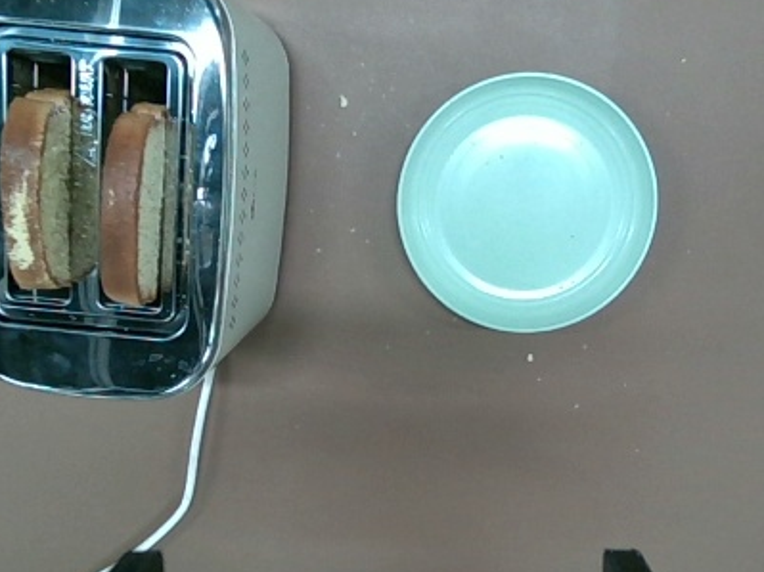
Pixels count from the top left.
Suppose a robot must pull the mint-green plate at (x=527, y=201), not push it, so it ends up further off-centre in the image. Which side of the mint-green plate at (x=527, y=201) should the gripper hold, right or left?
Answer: Right
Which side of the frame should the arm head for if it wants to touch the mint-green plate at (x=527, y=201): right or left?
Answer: Right
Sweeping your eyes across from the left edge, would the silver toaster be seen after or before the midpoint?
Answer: Before
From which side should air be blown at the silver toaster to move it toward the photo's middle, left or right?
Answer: Left
